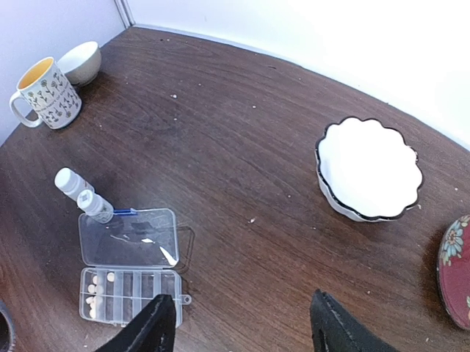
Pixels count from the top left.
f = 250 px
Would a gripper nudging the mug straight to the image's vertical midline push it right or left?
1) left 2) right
2

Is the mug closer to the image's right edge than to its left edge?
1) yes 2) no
2

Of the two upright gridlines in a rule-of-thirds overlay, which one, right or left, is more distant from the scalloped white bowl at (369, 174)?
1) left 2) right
1

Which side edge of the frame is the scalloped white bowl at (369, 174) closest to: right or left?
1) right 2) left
1

